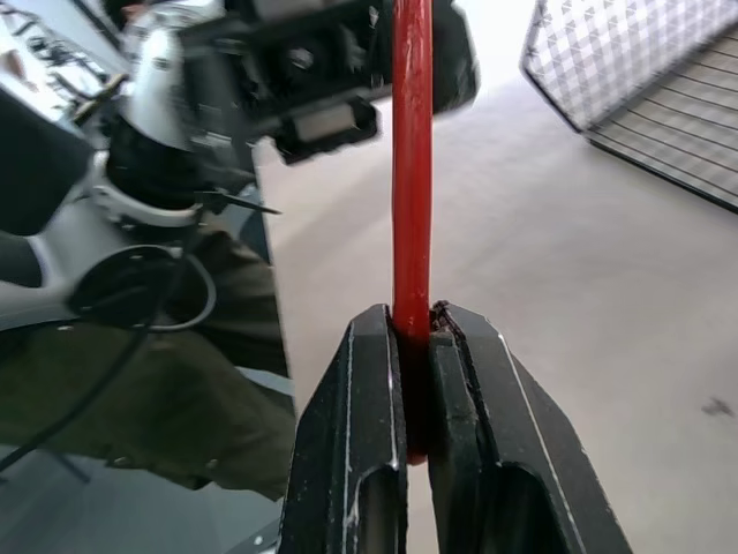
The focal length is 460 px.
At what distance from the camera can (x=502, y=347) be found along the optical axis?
0.074 m

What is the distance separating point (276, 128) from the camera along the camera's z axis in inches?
6.07

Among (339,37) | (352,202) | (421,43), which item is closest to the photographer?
(421,43)

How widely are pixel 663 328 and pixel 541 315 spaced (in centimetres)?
5.4

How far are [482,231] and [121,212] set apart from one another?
0.713 ft

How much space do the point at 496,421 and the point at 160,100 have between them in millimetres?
227

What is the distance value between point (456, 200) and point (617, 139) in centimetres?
10.6

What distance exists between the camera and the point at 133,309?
0.942 feet

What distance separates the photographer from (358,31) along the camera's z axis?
5.77 inches

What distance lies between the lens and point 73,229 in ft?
0.851

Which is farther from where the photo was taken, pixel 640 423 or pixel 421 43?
pixel 640 423

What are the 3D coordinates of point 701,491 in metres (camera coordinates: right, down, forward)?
(0.119, 0.076, 0.158)

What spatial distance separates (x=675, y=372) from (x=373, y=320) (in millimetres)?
166

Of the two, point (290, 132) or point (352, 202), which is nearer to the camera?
point (290, 132)

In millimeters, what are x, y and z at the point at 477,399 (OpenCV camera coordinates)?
(16, 18, 65)

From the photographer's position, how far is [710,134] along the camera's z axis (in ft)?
0.802

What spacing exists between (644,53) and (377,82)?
0.795 ft

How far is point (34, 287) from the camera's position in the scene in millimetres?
253

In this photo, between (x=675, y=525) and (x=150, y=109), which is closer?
(x=675, y=525)

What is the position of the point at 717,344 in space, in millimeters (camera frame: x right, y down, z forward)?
(145, 28, 183)

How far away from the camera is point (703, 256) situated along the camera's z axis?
208 mm

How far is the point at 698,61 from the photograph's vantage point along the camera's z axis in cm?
27.5

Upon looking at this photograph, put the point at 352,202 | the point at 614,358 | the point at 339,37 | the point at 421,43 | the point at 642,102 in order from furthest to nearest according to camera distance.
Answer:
1. the point at 352,202
2. the point at 642,102
3. the point at 614,358
4. the point at 339,37
5. the point at 421,43
